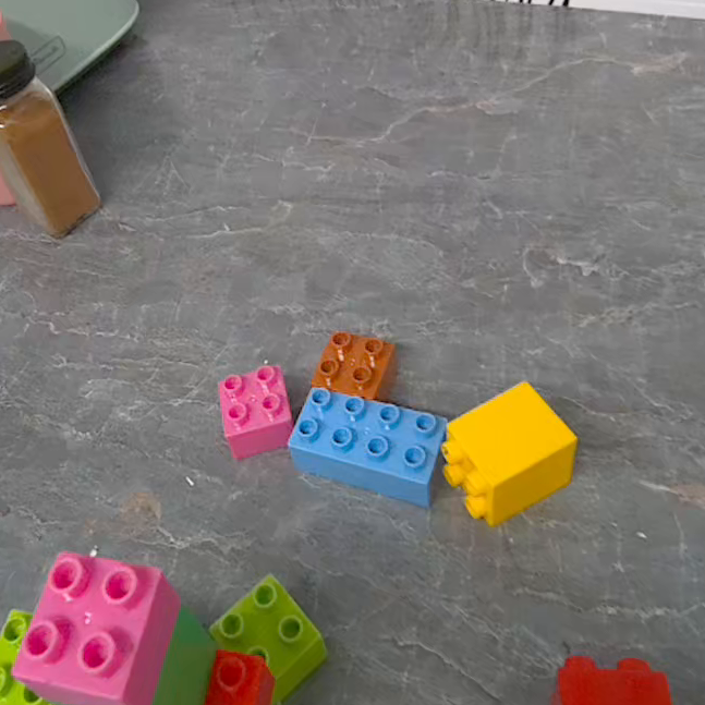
- Guess the length of the blue brick at 362,441. Measure in cm.
- 6.4 cm
- The pink brick at 100,632 vs the blue brick at 362,441, which is nearer the lens?
- The pink brick
- teleop here, will the blue brick at 362,441 fit between the pads at 2 cm open?
- Nope
